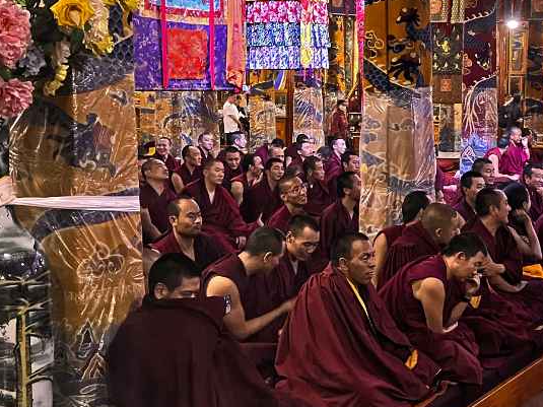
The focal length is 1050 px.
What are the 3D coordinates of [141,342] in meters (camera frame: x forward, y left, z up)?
(3.94, 0.48, -0.52)

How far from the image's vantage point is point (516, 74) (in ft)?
75.7

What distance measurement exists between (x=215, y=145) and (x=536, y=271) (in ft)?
26.6

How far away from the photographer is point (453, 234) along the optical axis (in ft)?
20.9

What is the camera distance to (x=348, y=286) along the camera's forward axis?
15.9 feet

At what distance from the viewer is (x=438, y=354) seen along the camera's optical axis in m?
5.26

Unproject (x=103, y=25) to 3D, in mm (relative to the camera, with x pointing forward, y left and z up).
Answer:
(3593, 556, 591)

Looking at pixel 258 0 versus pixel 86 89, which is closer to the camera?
pixel 86 89

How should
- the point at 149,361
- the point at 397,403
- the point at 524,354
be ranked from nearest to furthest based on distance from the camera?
1. the point at 149,361
2. the point at 397,403
3. the point at 524,354

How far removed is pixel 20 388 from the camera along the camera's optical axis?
364 centimetres

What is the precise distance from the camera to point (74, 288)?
4.03 m

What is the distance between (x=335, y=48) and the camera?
19987mm

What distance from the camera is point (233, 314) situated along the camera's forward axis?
536 centimetres

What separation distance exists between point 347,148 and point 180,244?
29.4 feet

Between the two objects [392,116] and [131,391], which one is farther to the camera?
[392,116]

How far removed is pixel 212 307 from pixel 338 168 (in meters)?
8.10

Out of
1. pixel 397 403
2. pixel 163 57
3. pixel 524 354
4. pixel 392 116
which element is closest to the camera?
pixel 397 403

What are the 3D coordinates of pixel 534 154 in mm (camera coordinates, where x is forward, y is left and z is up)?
(16859, -4289, 802)

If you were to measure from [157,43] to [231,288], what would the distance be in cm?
1166

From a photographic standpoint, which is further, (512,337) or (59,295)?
(512,337)

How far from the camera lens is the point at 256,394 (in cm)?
404

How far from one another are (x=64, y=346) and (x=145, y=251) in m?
2.02

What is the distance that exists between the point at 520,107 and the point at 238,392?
65.6ft
